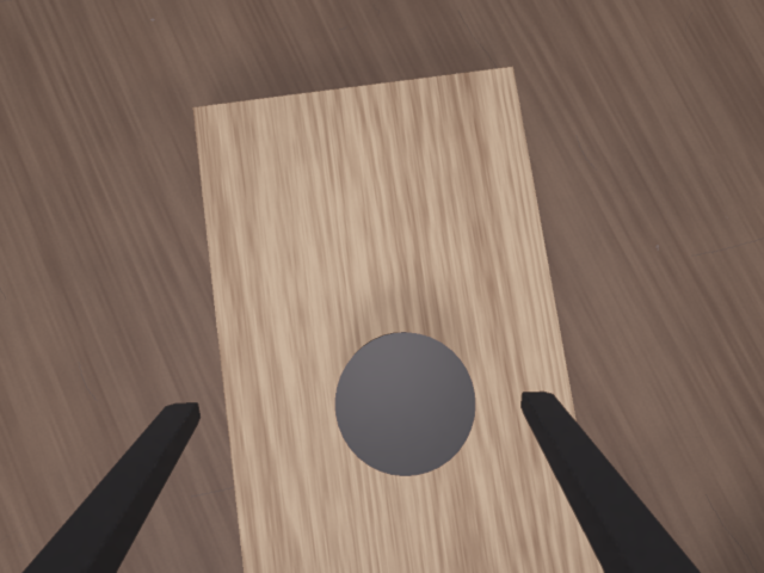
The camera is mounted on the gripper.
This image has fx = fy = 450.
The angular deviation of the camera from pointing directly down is 5°.
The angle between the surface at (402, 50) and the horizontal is 0°.
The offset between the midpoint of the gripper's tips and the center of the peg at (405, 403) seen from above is 1.2 centimeters.
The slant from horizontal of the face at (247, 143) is 0°.
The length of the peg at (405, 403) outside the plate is 1.2 centimeters.
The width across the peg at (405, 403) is 3.7 centimeters.
